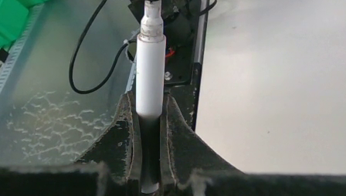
1. please estimate depth for the white pen near [150, 73]
Give it in millimetres. Reply in plain English.
It's about 105 millimetres away.
2. In three-dimensional space, how far apart are the point at [23, 4] and the point at [51, 49] in millimetres? Reply in plain English.
Estimated: 218 millimetres.
3. Is the point at [23, 4] nearer than 500 millimetres to the camera or not? Answer yes or no.
no
4. How far does the point at [51, 49] lie from the point of view of this shot in millimetres? Reply in plain English.
That's 734 millimetres.
5. Based on this photo, what's the distance between the white pen near [150, 73] and the point at [53, 134] in millimetres? Reply in plain English.
They're about 530 millimetres apart.
6. checking depth order, the point at [53, 134] or the point at [78, 15] nearer the camera? Reply in plain English.
The point at [53, 134] is the nearer one.
7. What distance is the point at [229, 147] from the camera at in millimetres? Reply in plain English.
456 millimetres, roughly.
